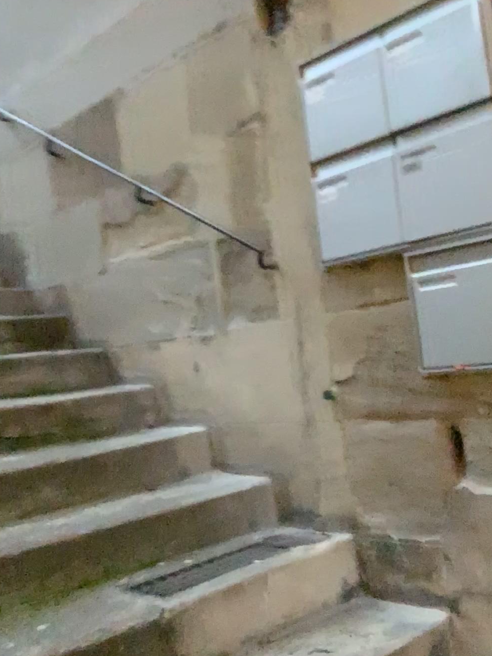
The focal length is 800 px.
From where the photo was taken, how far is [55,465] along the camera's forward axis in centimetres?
241

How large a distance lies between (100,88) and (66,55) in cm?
35

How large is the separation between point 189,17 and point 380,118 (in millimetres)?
1007

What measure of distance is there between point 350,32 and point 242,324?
989 mm

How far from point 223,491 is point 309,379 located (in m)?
0.43

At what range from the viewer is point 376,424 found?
232 cm

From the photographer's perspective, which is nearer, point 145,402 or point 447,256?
point 447,256

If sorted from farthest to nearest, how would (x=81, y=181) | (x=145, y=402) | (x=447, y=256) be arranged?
1. (x=81, y=181)
2. (x=145, y=402)
3. (x=447, y=256)

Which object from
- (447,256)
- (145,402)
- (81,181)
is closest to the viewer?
(447,256)

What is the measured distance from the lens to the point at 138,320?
10.5 feet

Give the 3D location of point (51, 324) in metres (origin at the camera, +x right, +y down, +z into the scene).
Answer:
(-0.84, -0.02, 3.44)

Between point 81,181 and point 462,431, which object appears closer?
point 462,431

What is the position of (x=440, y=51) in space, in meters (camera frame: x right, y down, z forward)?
(0.50, -0.71, 2.05)

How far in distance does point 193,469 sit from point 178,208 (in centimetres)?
96

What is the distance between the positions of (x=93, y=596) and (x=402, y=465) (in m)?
0.91

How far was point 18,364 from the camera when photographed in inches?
119

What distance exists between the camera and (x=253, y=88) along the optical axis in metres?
2.67

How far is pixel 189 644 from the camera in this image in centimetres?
189

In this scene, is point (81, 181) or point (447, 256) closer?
point (447, 256)

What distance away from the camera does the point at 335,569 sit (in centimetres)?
229

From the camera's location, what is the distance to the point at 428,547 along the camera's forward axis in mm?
2180

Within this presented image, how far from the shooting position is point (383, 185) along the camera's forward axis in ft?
7.25

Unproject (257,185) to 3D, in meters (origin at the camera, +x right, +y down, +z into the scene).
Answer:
(0.04, -0.47, 2.64)
